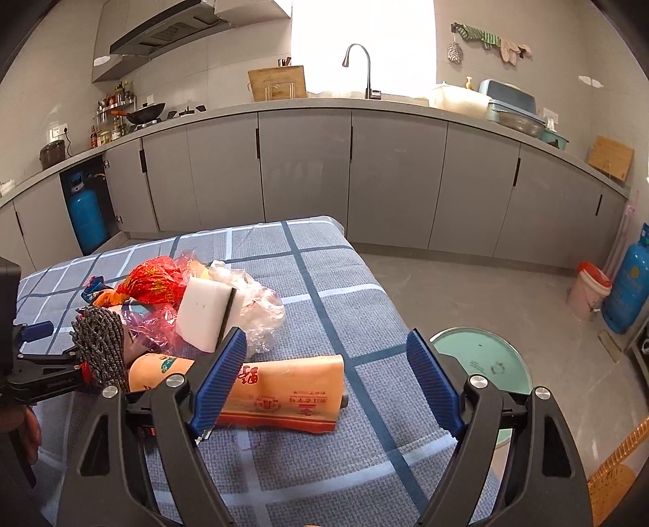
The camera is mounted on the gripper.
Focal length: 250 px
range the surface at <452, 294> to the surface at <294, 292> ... 96.9 cm
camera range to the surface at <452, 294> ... 104.5 cm
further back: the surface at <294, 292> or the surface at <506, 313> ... the surface at <506, 313>
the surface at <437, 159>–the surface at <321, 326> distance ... 101.7 cm
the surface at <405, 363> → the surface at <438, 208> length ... 105.7 cm
